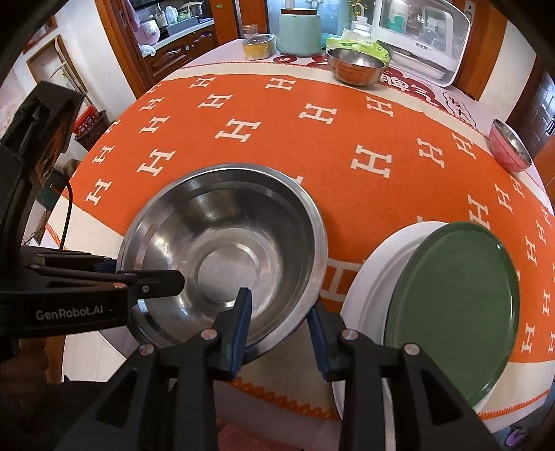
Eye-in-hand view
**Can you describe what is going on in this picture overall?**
A black gripper is reaching over a table covered with an orange patterned cloth, with a large shiny metal bowl at its jaws. A dark green oval dish and a white one sit to the right, and smaller bowls and containers stand toward the far end. Part of a room with wooden cabinets shows in the background.

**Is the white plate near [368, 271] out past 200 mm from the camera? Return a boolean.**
False

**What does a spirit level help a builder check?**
It shows whether a surface is perfectly horizontal or vertical.

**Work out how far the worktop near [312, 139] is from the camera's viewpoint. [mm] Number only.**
237

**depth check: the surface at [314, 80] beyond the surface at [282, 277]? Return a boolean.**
True

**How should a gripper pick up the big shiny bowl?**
Pinch its rim firmly and keep it steady.

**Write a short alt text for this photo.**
A black gripper at a large metal bowl on a table with an orange patterned cloth.

